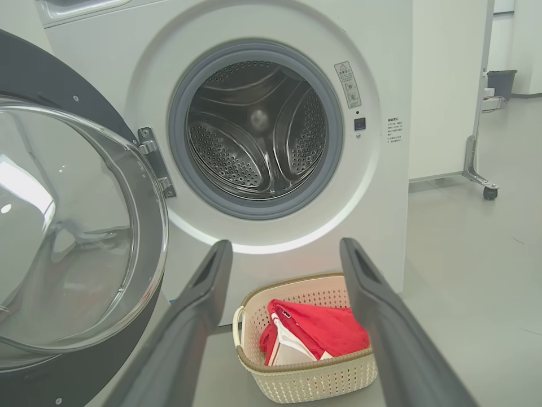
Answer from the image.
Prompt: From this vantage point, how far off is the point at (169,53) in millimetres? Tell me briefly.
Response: Depth: 463 mm.

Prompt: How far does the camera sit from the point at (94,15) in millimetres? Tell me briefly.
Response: Depth: 424 mm.

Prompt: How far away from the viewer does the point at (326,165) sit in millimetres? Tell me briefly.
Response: About 544 mm.

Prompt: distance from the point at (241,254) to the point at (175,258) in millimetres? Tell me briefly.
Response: That's roughly 145 mm.

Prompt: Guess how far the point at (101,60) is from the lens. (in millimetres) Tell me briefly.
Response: Looks like 453 mm.

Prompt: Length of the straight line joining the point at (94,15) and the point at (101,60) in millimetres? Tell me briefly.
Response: About 63 mm.

